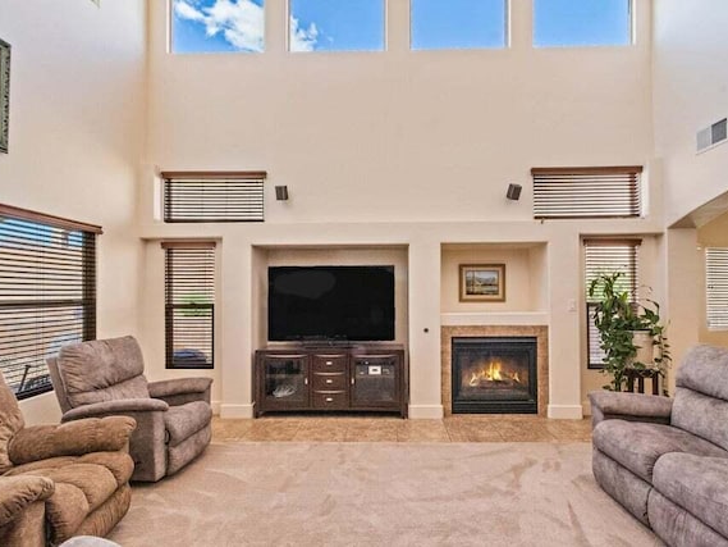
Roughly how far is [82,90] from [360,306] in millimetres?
3432

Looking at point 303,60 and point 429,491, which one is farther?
point 303,60

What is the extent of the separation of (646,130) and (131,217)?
19.1 ft

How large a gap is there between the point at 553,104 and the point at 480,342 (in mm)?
2822

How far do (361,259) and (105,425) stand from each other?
3613 millimetres

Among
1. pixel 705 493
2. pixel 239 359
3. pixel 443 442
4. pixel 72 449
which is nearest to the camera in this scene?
pixel 705 493

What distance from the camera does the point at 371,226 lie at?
18.8 ft

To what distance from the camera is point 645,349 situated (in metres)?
5.04

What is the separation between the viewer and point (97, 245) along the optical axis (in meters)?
5.07

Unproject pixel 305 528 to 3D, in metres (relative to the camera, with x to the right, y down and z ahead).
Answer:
(-0.34, 1.46, 3.00)

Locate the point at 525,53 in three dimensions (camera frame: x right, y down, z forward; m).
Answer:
(1.84, -2.52, 5.95)

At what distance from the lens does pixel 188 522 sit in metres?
3.09

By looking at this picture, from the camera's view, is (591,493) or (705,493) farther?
(591,493)

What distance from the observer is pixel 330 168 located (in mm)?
5972

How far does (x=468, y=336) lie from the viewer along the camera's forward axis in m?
5.72

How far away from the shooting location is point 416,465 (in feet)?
13.4

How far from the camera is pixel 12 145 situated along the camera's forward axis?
3.88 metres

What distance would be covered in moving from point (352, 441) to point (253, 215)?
2.76 metres

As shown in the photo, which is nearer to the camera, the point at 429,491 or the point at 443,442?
the point at 429,491

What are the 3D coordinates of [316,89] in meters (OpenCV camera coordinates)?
(-0.55, -2.12, 6.02)

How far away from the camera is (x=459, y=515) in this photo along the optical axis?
3146mm

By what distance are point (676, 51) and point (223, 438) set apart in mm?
5966

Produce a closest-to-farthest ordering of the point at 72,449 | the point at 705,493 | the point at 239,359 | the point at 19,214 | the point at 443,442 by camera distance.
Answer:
1. the point at 705,493
2. the point at 72,449
3. the point at 19,214
4. the point at 443,442
5. the point at 239,359
